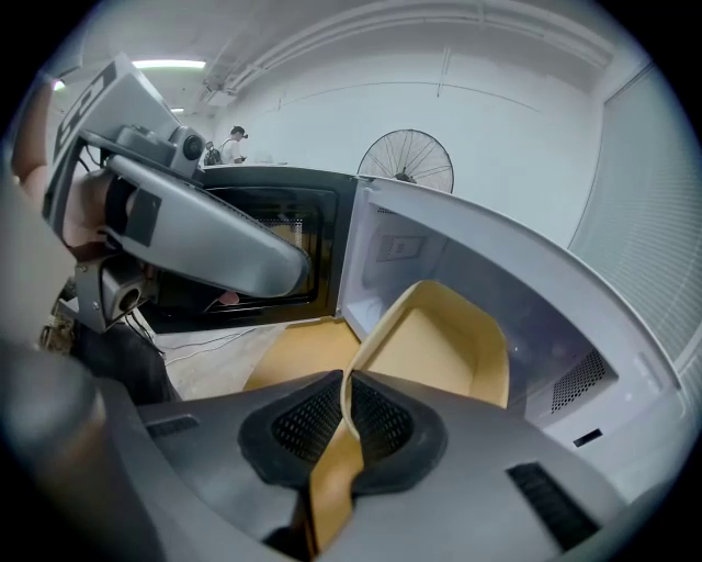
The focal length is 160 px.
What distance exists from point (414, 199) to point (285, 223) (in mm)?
151

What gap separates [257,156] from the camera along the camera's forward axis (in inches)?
94.00

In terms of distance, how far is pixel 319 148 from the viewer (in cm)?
172.0

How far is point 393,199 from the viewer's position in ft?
0.522

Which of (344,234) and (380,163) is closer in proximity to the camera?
(344,234)

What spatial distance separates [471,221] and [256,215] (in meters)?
0.215

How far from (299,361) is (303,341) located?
38mm

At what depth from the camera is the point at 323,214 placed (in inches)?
7.63

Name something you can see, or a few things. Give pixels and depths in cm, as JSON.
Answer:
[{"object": "standing fan", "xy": [407, 164], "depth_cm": 101.5}]

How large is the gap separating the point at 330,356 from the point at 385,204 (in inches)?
9.17

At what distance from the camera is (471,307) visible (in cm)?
15.1

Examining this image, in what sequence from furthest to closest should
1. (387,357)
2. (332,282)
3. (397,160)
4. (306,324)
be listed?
1. (397,160)
2. (306,324)
3. (332,282)
4. (387,357)

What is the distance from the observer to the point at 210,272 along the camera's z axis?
49 millimetres

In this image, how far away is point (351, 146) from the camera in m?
1.509

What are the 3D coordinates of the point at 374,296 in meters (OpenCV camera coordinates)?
(0.046, 0.023, 0.314)

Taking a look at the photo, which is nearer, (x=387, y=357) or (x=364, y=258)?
(x=387, y=357)

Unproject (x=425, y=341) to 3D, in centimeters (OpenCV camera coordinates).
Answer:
(7.6, 5.8, 15.5)

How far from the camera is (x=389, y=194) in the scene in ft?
0.529
